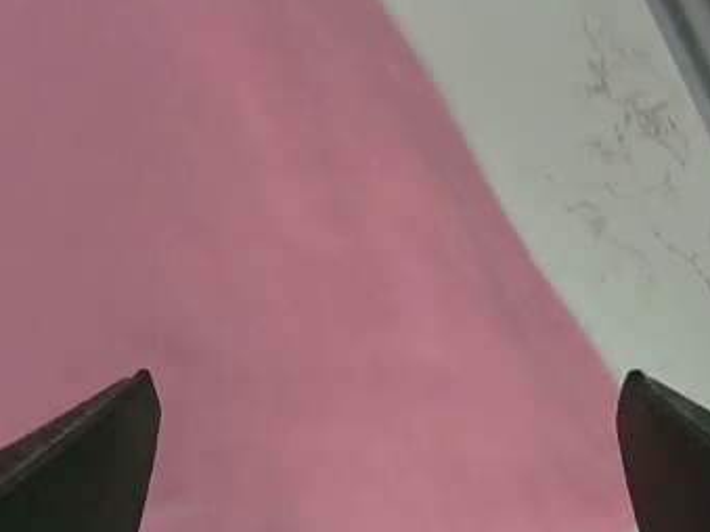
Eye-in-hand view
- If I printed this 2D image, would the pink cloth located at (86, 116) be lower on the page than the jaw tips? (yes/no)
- No.
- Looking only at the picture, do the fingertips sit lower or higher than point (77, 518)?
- In the picture, the fingertips appear higher than point (77, 518).
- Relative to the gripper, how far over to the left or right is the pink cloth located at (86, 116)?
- For the pink cloth located at (86, 116): 132 mm to the left.
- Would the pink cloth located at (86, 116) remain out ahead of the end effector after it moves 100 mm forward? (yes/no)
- yes
